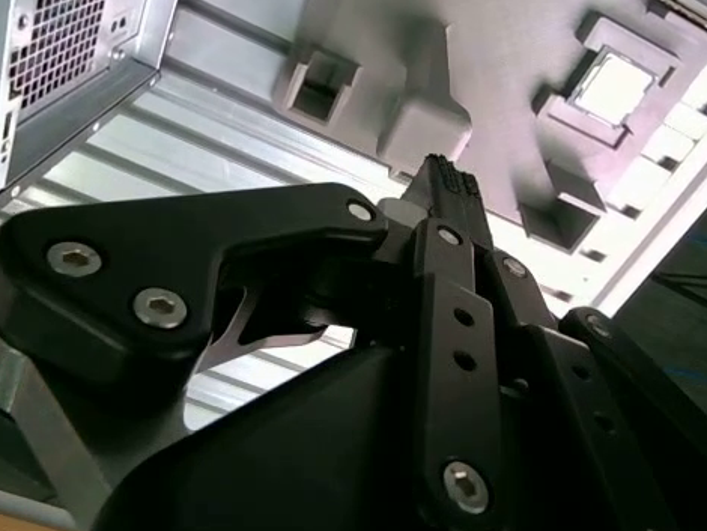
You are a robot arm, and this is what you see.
does the camera sit more than 96 cm from the surface at <700, 312>
Options: No | Yes
Yes

Which is at a greater distance from the camera, the surface at <355, 476> or the surface at <310, 166>?
Options: the surface at <355, 476> | the surface at <310, 166>
the surface at <310, 166>

how about the surface at <519, 393>, is it farther than 4 cm from the camera
Options: No | Yes
Yes

